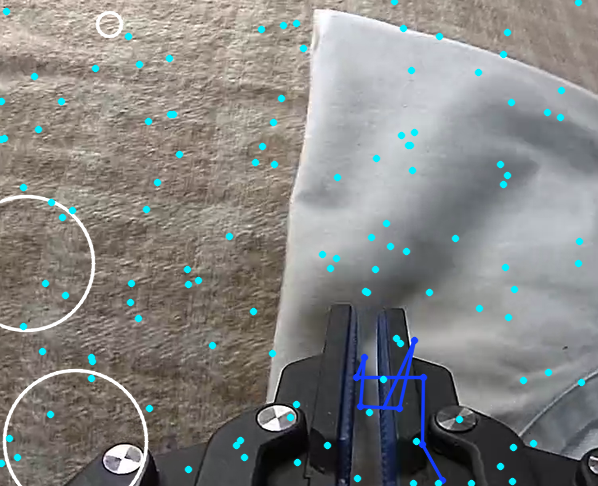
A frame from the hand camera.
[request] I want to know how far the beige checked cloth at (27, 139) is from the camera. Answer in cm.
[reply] 15
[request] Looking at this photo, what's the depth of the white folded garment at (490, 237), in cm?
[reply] 17
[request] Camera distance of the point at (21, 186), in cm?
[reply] 14
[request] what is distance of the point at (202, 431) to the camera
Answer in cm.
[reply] 13
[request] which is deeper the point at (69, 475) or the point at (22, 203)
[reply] point at (22, 203)
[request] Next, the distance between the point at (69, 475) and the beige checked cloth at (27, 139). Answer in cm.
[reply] 11
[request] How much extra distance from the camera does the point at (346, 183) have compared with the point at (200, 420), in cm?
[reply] 3
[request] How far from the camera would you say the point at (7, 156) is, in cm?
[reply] 15
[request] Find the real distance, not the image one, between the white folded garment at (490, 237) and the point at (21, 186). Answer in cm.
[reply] 16
